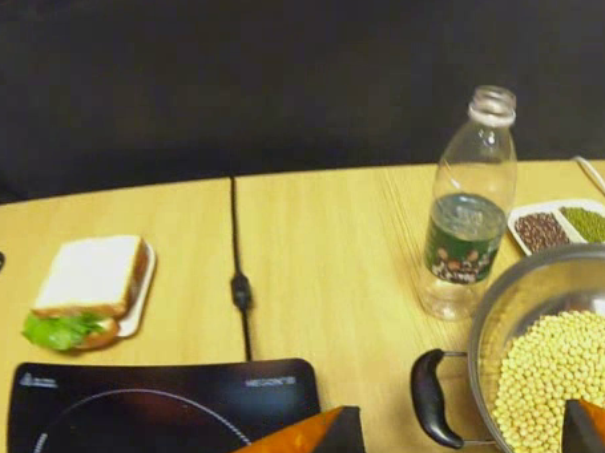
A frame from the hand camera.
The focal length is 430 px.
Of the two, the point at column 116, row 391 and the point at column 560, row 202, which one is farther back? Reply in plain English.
As for the point at column 116, row 391 and the point at column 560, row 202, the farther away is the point at column 560, row 202.
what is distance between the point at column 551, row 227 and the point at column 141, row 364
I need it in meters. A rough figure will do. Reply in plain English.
The distance from the point at column 551, row 227 to the point at column 141, row 364 is 0.49 metres.
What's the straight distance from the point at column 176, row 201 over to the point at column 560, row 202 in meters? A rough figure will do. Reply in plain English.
A string stretched from the point at column 176, row 201 to the point at column 560, row 202 would measure 0.52 metres.
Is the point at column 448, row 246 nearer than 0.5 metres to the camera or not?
Yes
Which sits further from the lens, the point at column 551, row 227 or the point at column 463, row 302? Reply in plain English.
Of the point at column 463, row 302 and the point at column 551, row 227, the more distant from the viewpoint is the point at column 551, row 227.
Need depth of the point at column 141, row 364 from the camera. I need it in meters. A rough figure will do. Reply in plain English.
Measured from the camera, the point at column 141, row 364 is 0.36 metres away.
